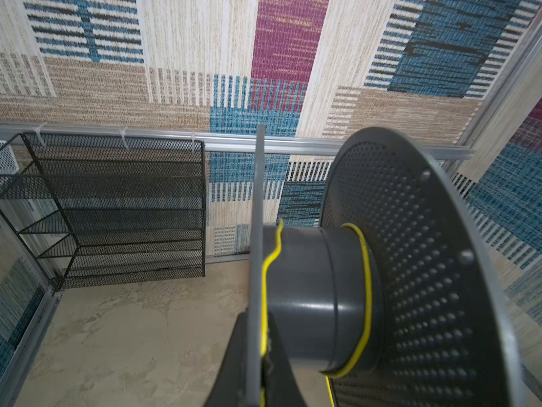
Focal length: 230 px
* **the surface at [392, 37]/the surface at [522, 149] farther from lens:** surface at [522, 149]
* **camera-to-surface at [178, 219] distance (meters):** 0.625
* **depth to the surface at [502, 116] (meters):** 0.663
* **farther object (the surface at [245, 99] | the surface at [449, 76]):** surface at [449, 76]
* **the surface at [168, 306] camera range (meters):** 0.585
